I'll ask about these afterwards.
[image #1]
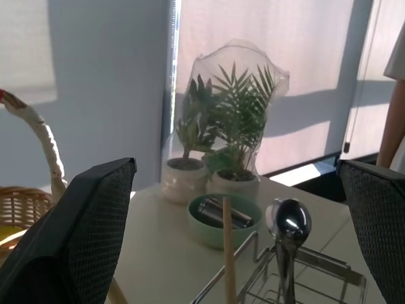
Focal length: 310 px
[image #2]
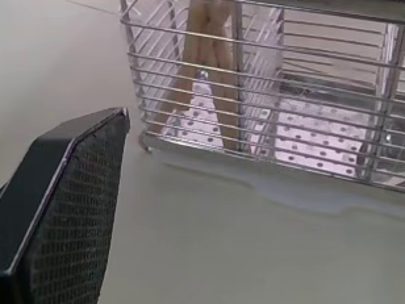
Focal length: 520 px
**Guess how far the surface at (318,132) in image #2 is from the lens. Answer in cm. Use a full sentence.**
The range from the camera to the surface at (318,132) in image #2 is 31.0 cm.

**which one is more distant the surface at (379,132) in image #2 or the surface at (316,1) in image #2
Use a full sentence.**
Out of the surface at (379,132) in image #2 and the surface at (316,1) in image #2, the one further from the camera is the surface at (379,132) in image #2.

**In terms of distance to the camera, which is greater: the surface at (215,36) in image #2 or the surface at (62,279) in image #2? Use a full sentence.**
Of the surface at (215,36) in image #2 and the surface at (62,279) in image #2, the more distant from the viewpoint is the surface at (215,36) in image #2.

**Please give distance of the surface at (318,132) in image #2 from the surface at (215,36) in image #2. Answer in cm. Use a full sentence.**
The vector from the surface at (318,132) in image #2 to the surface at (215,36) in image #2 has a length of 8.9 cm.

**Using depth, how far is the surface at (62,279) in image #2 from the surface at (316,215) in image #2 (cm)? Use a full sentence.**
The straight-line distance between the surface at (62,279) in image #2 and the surface at (316,215) in image #2 is 24.5 cm.

